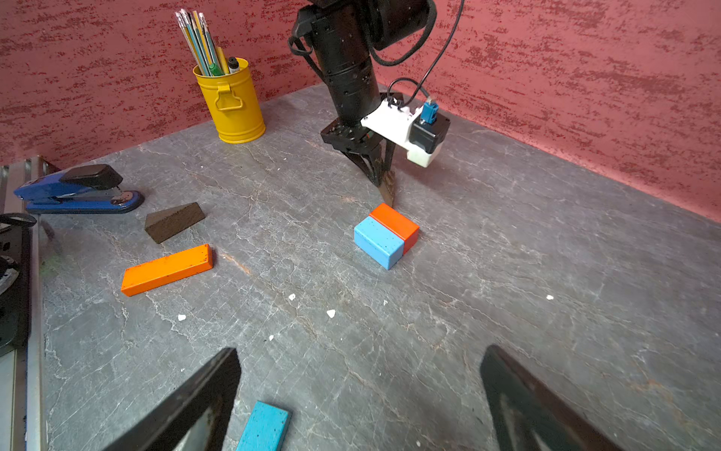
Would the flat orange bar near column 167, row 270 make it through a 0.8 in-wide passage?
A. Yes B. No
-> B. No
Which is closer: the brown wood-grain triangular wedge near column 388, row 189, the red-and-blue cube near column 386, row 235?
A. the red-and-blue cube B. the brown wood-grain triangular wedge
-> A. the red-and-blue cube
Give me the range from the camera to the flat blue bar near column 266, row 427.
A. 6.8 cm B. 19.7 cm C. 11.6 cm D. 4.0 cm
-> B. 19.7 cm
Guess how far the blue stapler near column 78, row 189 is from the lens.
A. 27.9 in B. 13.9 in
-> B. 13.9 in
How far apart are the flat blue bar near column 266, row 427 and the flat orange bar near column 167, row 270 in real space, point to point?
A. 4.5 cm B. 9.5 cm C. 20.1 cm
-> C. 20.1 cm
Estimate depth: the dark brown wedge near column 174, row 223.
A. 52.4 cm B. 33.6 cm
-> B. 33.6 cm
